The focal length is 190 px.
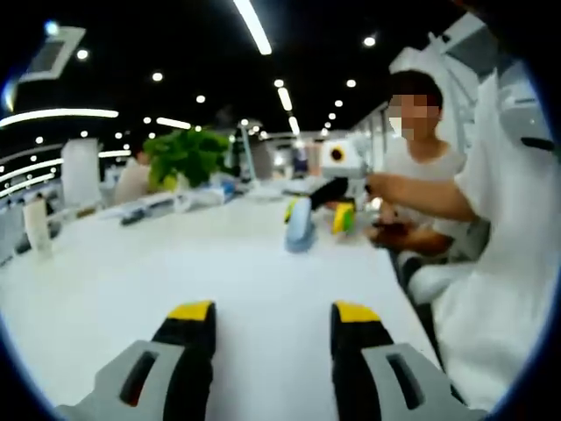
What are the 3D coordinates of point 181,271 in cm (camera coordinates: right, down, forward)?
(-11.0, 6.0, 18.4)

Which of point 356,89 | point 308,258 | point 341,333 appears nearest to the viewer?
point 341,333

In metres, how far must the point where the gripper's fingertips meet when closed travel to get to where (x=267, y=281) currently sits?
0.04

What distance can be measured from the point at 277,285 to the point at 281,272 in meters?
0.02

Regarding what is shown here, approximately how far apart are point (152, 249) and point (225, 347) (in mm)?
223

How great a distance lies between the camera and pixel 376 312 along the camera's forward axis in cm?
11.2

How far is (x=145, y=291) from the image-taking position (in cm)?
14.1

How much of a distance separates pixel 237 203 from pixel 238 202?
0.040 feet

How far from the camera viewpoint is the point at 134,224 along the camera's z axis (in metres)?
0.39

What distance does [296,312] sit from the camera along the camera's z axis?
0.12 m

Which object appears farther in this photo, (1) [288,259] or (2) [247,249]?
(2) [247,249]

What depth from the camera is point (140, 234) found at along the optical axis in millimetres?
312

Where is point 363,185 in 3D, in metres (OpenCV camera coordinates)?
(0.142, -0.055, 0.291)

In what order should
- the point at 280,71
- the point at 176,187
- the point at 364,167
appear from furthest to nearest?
the point at 280,71 > the point at 176,187 > the point at 364,167

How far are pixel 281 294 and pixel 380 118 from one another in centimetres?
526.8

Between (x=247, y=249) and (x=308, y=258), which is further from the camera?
(x=247, y=249)

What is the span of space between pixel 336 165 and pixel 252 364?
303mm

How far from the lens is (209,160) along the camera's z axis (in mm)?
506

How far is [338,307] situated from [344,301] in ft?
0.12

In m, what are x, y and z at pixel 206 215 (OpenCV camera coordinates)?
(-0.176, -0.007, 0.429)

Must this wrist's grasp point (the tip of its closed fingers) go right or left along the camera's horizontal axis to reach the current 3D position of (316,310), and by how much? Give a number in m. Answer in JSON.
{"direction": "right", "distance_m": 0.030}

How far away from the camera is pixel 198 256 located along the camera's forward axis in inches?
8.67

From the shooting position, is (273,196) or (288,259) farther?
(273,196)

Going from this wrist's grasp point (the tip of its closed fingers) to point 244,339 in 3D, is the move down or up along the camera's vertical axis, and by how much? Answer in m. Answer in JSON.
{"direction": "down", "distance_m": 0.028}

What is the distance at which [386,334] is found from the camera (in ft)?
0.22

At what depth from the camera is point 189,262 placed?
0.20 m

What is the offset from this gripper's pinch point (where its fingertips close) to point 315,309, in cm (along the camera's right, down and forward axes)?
(3.0, 1.8, 0.3)
